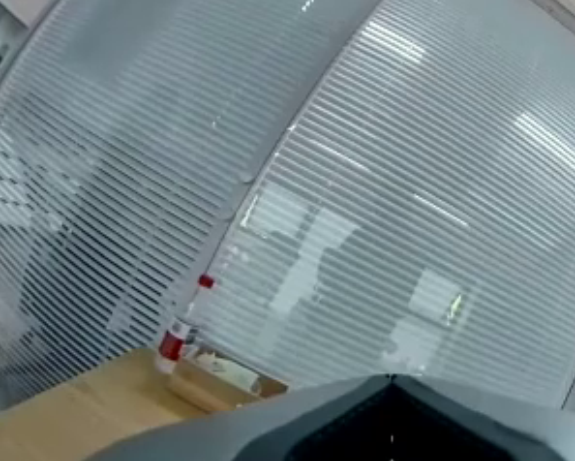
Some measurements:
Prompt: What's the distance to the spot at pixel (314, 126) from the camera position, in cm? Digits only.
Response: 72.7

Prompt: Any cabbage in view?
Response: No

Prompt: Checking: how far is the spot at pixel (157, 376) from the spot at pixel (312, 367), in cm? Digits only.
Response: 33.5

